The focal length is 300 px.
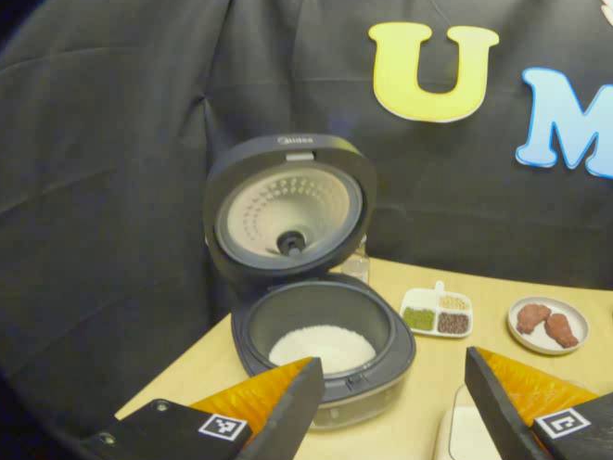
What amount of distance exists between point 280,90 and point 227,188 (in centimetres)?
70.1

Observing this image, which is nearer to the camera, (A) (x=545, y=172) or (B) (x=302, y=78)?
(A) (x=545, y=172)

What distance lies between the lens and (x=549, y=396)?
6.5 centimetres

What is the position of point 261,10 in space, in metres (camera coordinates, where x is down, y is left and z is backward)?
(-0.885, 0.246, -0.801)

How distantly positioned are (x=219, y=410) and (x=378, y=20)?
101.7 centimetres

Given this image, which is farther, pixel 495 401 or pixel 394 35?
pixel 394 35

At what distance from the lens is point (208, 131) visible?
3.324 ft

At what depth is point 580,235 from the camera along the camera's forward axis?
24.72 inches

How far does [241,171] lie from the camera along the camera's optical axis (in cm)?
34.5

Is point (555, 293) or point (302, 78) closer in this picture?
point (555, 293)

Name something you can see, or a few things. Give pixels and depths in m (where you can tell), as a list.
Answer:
- rice cooker [354, 382]: 0.322 m
- glass rice dish [468, 440]

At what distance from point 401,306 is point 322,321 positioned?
24.4 centimetres

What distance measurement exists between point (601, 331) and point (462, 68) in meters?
0.93

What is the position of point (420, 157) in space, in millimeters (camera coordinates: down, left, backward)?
(-241, -321, -784)

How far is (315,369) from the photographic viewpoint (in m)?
0.14

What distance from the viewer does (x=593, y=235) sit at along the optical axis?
60.3 cm

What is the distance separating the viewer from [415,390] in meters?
0.45

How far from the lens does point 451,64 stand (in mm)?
638
